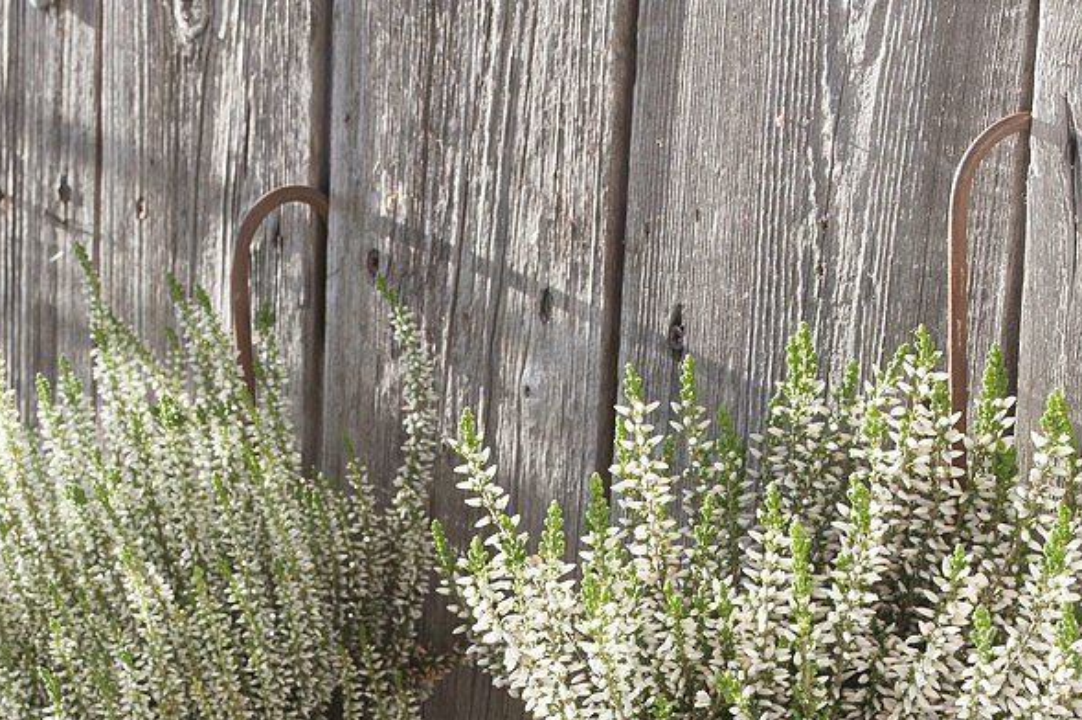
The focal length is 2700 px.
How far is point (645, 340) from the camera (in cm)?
106.5
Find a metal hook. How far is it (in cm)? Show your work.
Location: (961, 248)
Opposite edges: (958, 416), (985, 127)
Size in pixels = √((985 − 958)² + (416 − 127)²) = 290 px
Physical size ≈ 10.1 cm
Distance from the camera = focal length × physical size ÷ size in pixels = 2700 × 10.1 ÷ 290 = 94.0 cm
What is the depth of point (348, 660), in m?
1.05
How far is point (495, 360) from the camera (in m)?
1.11
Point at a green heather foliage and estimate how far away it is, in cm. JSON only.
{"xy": [74, 645], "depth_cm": 103.4}
